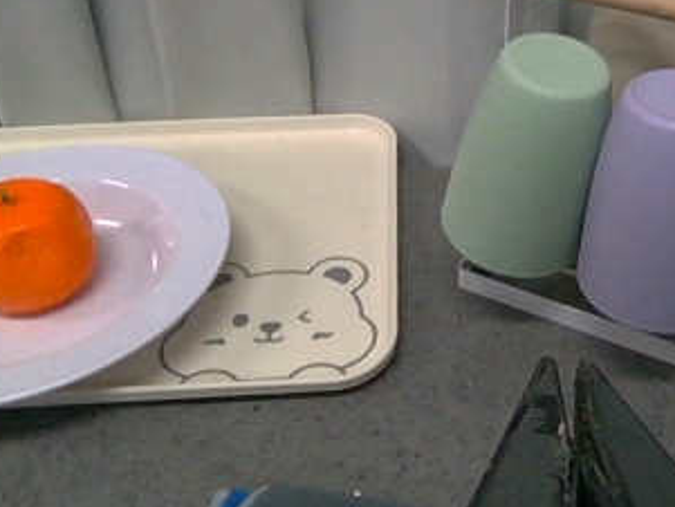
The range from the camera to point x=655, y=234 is 385 millimeters.
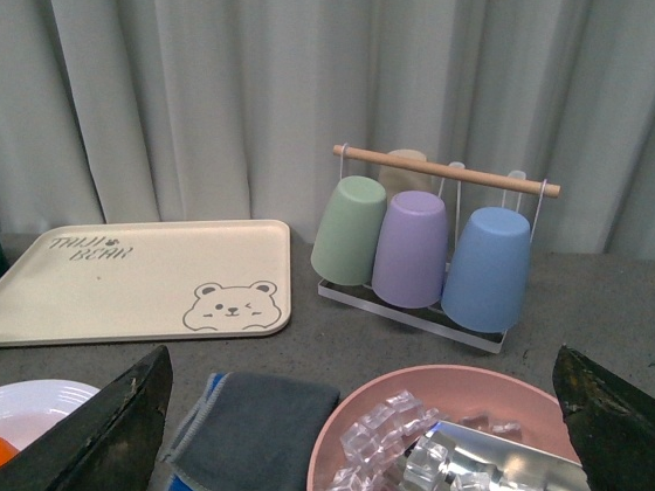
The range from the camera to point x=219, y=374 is 460 millimeters.
